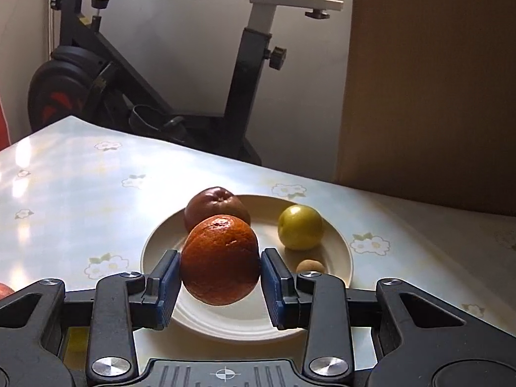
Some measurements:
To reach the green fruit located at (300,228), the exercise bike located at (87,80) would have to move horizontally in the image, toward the right.
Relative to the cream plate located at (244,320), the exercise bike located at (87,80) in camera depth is farther.
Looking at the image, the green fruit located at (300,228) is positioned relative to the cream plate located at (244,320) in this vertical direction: up.
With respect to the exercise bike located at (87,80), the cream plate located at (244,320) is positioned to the right in the frame.
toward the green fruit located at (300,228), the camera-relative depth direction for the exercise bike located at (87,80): closer
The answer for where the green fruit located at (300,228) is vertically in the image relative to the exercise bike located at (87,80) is down.
